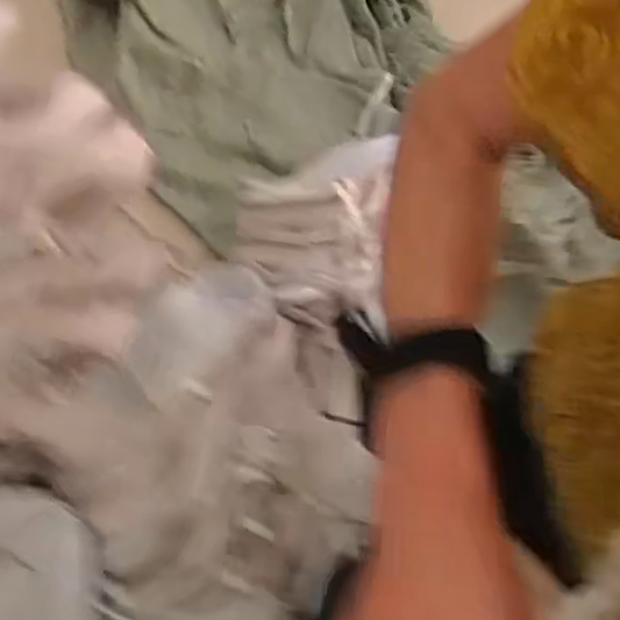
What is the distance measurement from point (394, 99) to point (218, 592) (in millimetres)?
550

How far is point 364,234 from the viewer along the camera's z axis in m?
0.730

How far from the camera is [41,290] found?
541 millimetres

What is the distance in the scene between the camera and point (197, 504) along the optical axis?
0.613m

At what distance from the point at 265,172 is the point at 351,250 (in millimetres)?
210

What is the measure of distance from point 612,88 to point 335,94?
2.075ft

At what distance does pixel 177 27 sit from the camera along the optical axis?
906 mm

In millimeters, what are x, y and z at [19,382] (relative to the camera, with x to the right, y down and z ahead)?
(-199, 47, 539)

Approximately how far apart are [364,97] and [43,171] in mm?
464

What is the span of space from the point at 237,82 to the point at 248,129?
0.064m

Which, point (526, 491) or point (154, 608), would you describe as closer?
point (526, 491)

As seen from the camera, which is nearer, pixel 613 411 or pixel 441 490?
pixel 441 490

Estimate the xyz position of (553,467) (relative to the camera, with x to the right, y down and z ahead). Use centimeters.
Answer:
(12.3, 7.7, 40.7)

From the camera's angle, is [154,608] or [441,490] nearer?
[441,490]

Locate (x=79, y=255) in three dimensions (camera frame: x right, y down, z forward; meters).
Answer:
(-0.165, -0.041, 0.553)

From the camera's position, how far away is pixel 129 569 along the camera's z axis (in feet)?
1.927

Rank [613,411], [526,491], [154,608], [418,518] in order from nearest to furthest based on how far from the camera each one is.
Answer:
[418,518] < [613,411] < [526,491] < [154,608]

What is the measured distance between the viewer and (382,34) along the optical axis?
89.4 centimetres

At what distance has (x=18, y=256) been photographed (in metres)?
0.519

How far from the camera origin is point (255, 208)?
0.756 metres

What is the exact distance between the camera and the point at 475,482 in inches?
12.05

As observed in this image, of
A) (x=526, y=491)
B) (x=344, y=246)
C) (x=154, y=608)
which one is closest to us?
(x=526, y=491)

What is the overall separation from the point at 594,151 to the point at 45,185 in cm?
36.3
